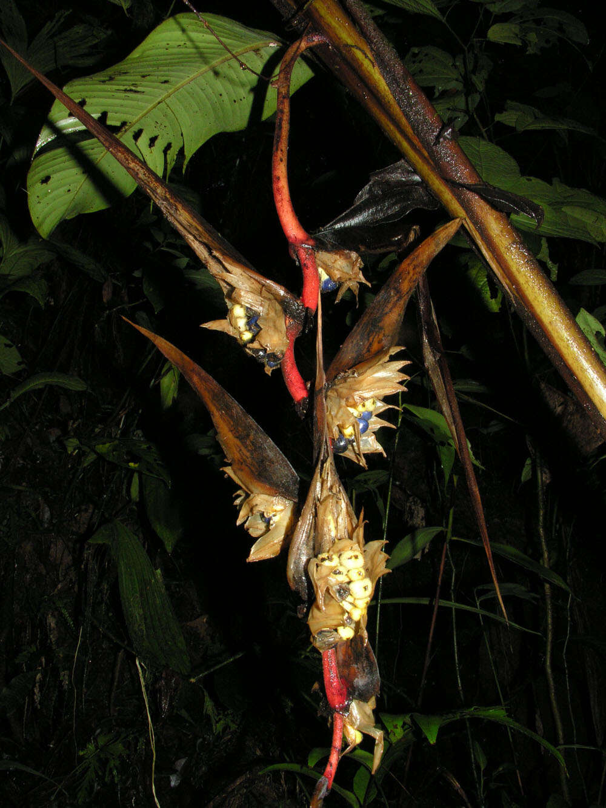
1. Can you see whether the red flower stalk @ (281, 174) or the green banana-like leaf @ (151, 111) is farther from the camera?
A) the green banana-like leaf
B) the red flower stalk
A) the green banana-like leaf
